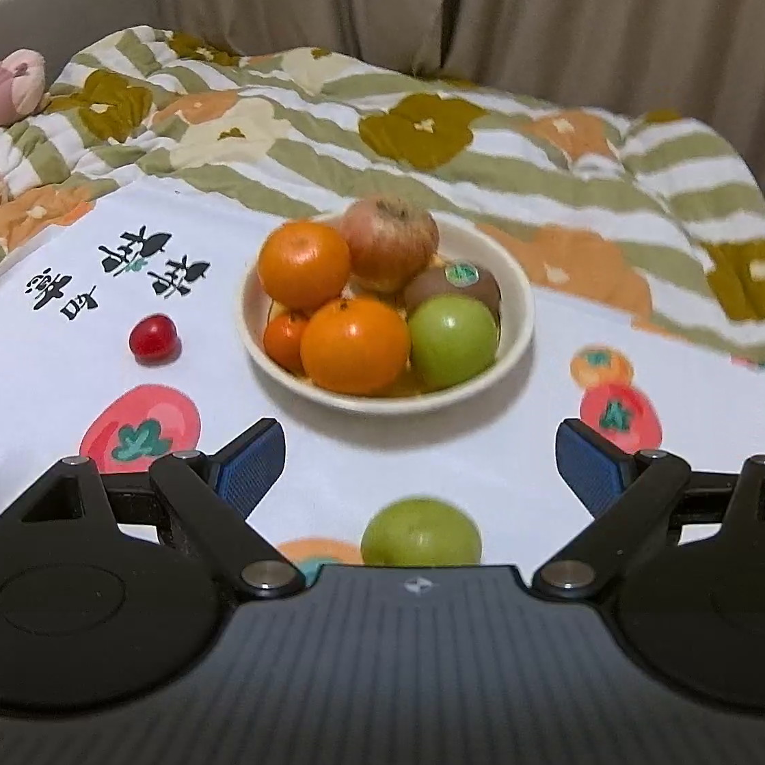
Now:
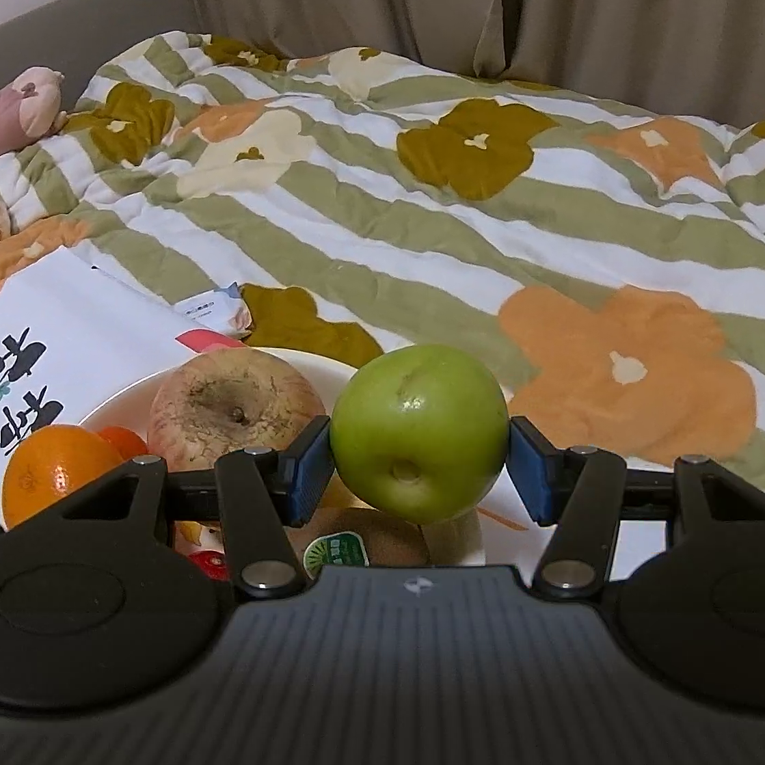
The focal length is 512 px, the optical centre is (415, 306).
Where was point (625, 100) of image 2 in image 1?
[539, 96]
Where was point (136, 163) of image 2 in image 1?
[121, 140]
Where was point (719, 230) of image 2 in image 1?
[617, 187]
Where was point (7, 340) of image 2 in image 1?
[122, 236]
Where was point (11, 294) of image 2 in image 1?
[106, 209]
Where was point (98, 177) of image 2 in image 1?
[88, 151]
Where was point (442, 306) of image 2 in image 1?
hidden
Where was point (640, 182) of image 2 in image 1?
[554, 156]
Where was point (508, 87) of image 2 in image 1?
[443, 84]
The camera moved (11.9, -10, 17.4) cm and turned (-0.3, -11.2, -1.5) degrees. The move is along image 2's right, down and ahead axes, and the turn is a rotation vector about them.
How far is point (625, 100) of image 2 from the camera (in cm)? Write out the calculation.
In image 1: (539, 96)
Lens distortion: too large to triangulate
Depth by eye: about 100.1 cm
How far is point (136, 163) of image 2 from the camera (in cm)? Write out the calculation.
In image 1: (121, 140)
Lens distortion: too large to triangulate
Depth by eye: about 90.7 cm
